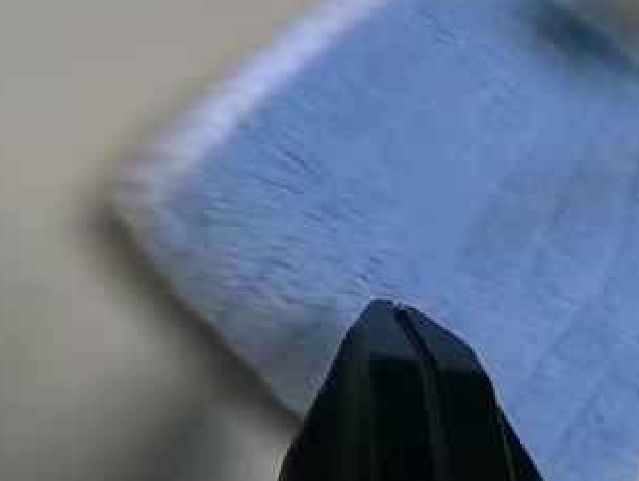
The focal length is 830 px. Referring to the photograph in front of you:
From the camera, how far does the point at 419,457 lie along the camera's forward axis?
90mm

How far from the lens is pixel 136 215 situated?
0.607 ft

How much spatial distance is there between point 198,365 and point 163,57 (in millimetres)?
89

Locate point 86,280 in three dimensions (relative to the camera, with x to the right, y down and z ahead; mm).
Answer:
(-51, 9, 181)

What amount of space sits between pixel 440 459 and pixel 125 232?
11.9 centimetres

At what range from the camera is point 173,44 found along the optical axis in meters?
0.227

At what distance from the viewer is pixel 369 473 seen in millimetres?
87

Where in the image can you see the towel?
[504, 213]

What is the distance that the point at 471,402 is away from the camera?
0.101 m

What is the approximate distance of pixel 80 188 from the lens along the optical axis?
193 mm

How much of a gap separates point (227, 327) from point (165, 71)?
0.256ft

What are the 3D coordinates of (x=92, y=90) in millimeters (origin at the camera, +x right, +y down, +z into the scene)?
(-57, -37, 209)

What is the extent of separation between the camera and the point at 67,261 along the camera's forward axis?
0.182 metres

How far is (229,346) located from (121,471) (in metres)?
0.035

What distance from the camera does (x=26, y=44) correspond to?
0.687 feet
